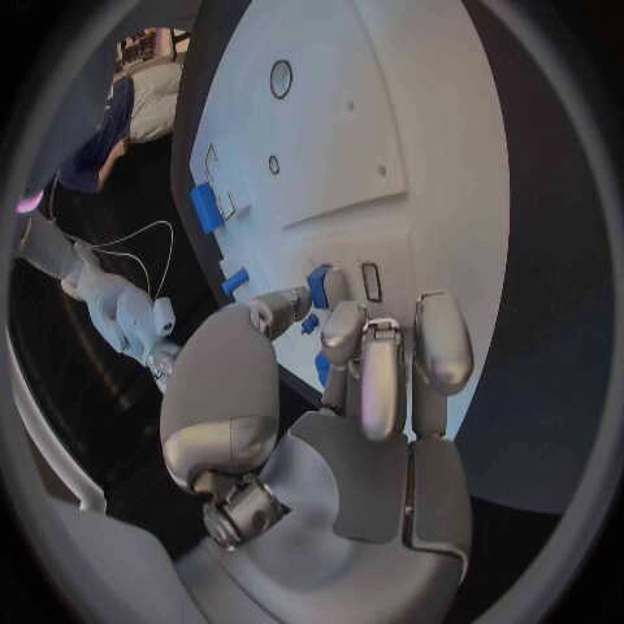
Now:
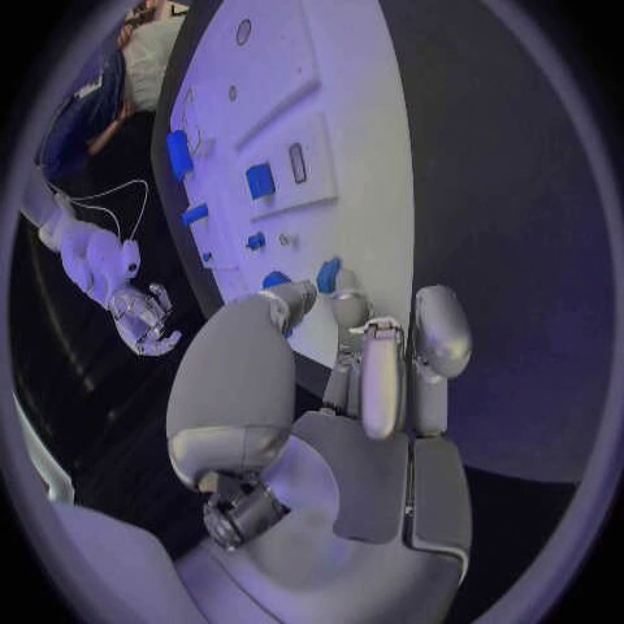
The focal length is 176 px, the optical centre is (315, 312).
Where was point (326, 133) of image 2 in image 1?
[411, 259]
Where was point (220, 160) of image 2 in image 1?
[260, 231]
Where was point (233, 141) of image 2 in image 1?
[279, 221]
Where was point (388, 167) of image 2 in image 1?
[472, 311]
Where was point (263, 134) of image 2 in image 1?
[320, 225]
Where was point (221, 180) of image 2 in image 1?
[263, 252]
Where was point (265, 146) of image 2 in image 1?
[327, 247]
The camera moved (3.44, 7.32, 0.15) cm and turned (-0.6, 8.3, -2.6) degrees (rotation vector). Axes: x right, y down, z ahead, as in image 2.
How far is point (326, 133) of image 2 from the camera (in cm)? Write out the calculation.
Match in image 1: (411, 259)
Lens distortion: too large to triangulate
Depth by eye: about 9.5 cm
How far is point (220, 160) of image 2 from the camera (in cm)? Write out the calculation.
Match in image 1: (260, 231)
Lens distortion: too large to triangulate
Depth by eye: about 16.7 cm
